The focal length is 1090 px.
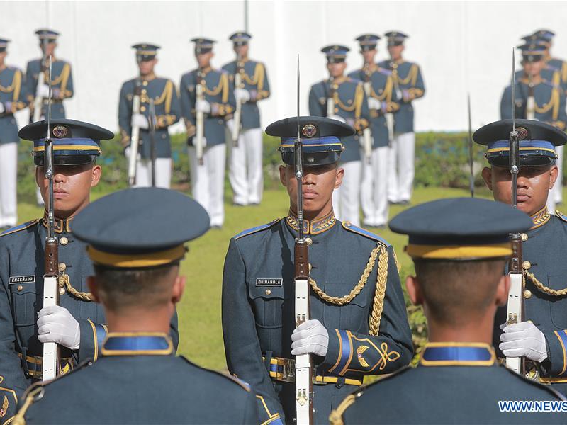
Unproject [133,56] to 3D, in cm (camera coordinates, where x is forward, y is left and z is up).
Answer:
(2151, 296, 308)

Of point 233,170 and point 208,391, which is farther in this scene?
point 233,170

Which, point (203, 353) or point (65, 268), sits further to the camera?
point (203, 353)

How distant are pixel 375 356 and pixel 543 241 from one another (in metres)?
1.09

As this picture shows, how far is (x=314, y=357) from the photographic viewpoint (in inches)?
189

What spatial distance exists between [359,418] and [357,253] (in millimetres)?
1899

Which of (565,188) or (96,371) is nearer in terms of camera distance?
(96,371)

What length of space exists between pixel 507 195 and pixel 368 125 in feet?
32.2

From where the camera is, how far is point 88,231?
3391mm

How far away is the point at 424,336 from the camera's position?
8172 mm

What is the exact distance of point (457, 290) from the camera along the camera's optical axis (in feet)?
10.6

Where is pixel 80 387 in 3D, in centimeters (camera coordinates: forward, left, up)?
(336, 62, -54)

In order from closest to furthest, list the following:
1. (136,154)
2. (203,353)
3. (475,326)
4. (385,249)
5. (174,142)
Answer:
(475,326), (385,249), (203,353), (136,154), (174,142)

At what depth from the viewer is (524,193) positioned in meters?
5.30

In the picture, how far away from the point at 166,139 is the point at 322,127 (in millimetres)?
9732

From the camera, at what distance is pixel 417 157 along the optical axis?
776 inches

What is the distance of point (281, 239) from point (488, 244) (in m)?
2.00

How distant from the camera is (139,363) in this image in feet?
10.9

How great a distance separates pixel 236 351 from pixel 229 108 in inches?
429

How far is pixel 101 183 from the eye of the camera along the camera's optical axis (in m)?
18.1

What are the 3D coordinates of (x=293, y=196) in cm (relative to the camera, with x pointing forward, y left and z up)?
(514, -5, 8)

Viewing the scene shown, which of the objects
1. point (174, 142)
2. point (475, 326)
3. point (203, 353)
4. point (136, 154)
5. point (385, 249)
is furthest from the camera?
point (174, 142)

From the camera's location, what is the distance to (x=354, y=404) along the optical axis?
344 cm
